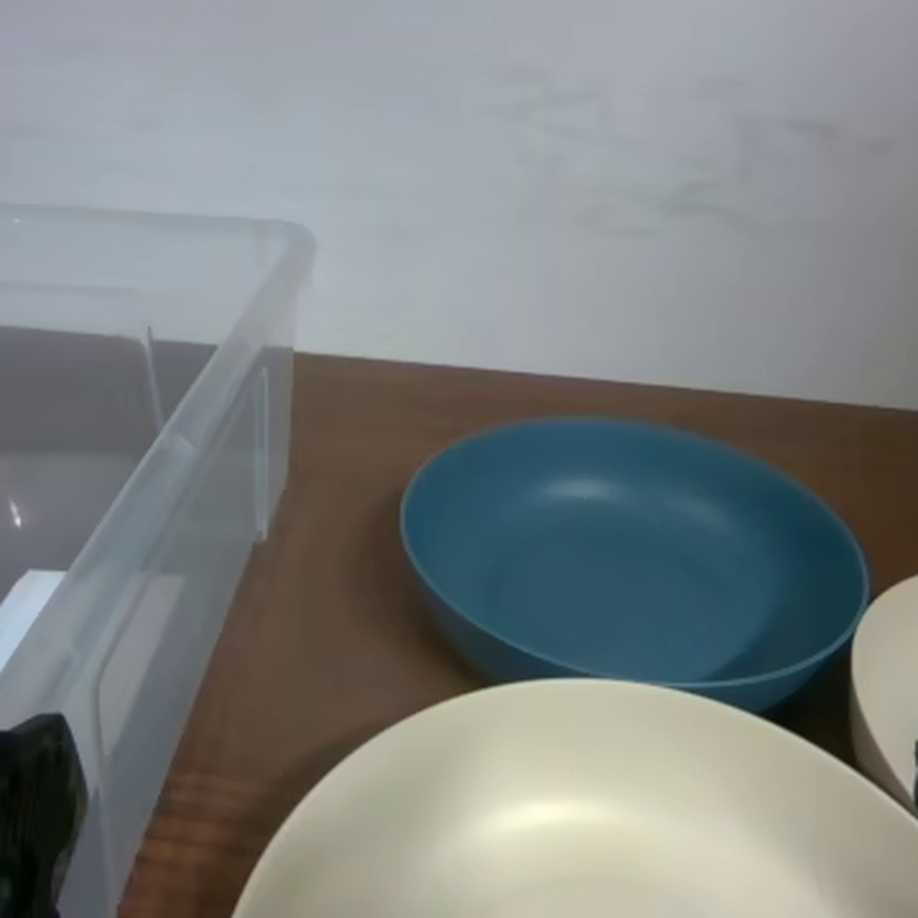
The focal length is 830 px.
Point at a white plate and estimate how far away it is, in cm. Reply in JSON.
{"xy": [575, 799], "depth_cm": 28.1}
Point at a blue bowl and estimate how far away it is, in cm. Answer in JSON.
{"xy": [626, 557], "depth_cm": 42.1}
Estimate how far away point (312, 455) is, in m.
0.498
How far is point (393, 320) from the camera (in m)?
0.618
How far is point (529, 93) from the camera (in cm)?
53.8
